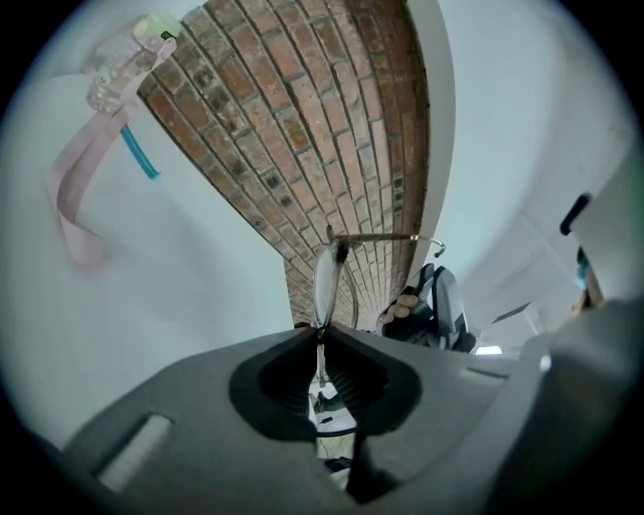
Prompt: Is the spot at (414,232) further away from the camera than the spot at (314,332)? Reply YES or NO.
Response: YES

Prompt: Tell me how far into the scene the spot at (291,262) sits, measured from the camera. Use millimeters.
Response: 701

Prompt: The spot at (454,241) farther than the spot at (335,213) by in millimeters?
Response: 202

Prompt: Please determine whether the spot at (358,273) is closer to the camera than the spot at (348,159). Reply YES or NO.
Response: NO

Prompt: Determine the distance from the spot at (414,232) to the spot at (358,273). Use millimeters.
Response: 448

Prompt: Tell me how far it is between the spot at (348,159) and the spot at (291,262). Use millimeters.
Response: 489

